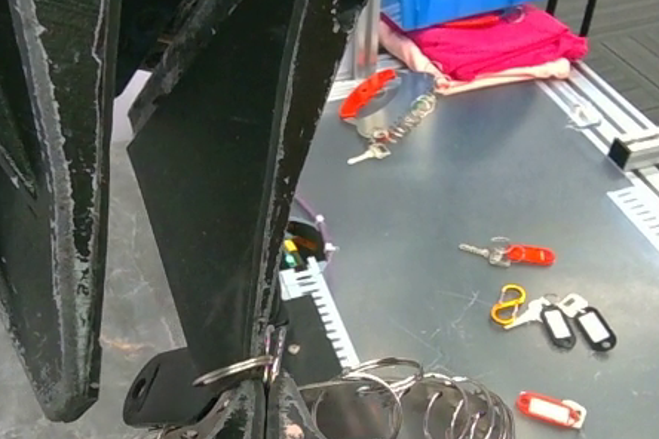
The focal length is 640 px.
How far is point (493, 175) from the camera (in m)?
0.736
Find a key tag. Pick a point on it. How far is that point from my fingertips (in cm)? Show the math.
Where the fingertips would meet: at (265, 389), depth ≈ 14.9 cm
Key tag: at (563, 414), depth ≈ 52.8 cm
Ahead = object depth - fingertip depth = 52.8 - 14.9 = 37.9 cm
Right of the fingertips ≈ 24.0 cm
Down from the fingertips ≈ 6.8 cm
Total distance = √(ahead² + right² + down²) = √(37.9² + 24.0² + 6.8²) = 45.4 cm
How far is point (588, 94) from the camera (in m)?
0.831
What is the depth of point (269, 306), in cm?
12.9
